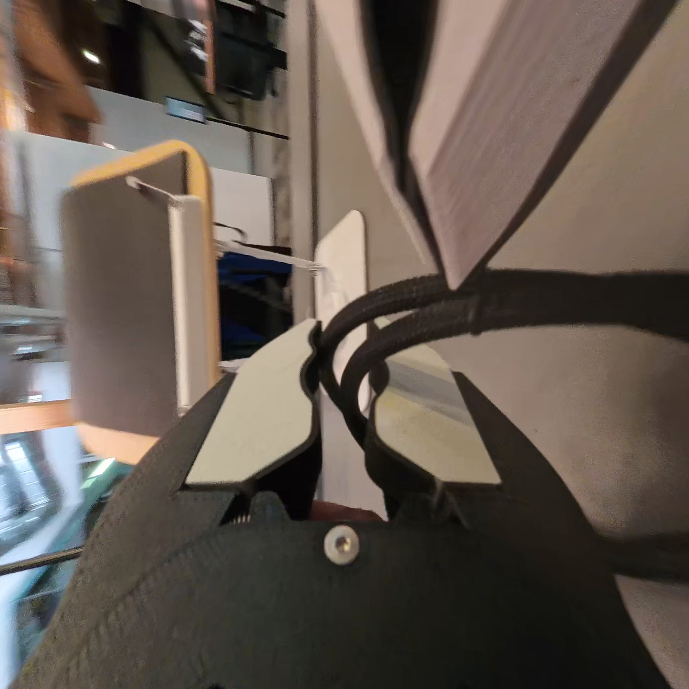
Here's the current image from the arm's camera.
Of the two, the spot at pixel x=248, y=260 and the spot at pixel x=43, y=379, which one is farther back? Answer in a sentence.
Of the spot at pixel x=248, y=260 and the spot at pixel x=43, y=379, the one sitting further away is the spot at pixel x=43, y=379.
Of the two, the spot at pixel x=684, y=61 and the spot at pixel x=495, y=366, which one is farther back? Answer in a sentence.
Of the spot at pixel x=684, y=61 and the spot at pixel x=495, y=366, the one sitting further away is the spot at pixel x=495, y=366.
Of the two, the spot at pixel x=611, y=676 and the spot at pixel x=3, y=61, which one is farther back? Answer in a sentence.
Of the spot at pixel x=611, y=676 and the spot at pixel x=3, y=61, the one sitting further away is the spot at pixel x=3, y=61.
